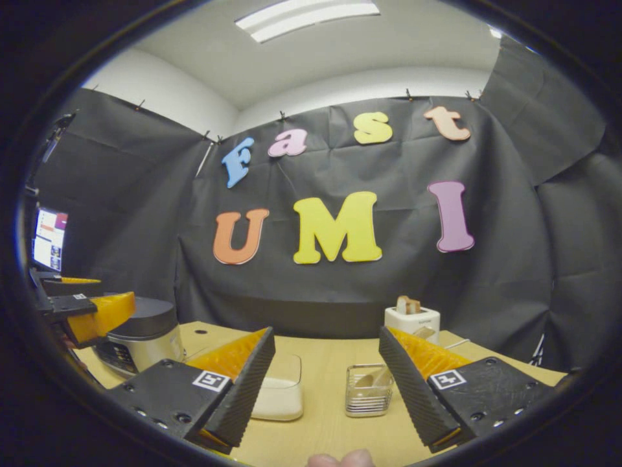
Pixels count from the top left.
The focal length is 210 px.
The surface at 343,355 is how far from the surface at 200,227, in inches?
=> 42.1in
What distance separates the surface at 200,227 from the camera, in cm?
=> 114.4cm
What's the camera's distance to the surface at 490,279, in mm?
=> 562mm
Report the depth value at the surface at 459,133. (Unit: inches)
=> 28.3in
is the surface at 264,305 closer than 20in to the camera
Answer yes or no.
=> no
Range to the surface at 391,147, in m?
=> 0.862m
